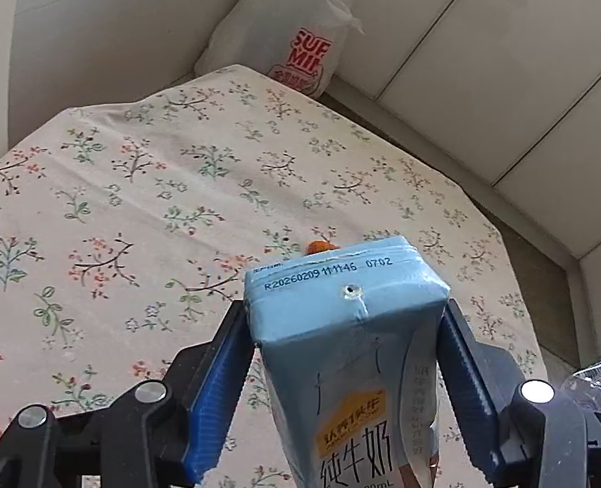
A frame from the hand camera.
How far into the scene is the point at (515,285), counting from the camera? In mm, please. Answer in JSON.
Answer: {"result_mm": 526}
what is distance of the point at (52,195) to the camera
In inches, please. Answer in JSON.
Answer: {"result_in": 11.5}
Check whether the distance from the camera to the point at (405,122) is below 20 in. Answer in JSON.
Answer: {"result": false}
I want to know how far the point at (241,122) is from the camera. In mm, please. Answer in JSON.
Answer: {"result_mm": 455}
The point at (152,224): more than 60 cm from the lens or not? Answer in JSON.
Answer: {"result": false}
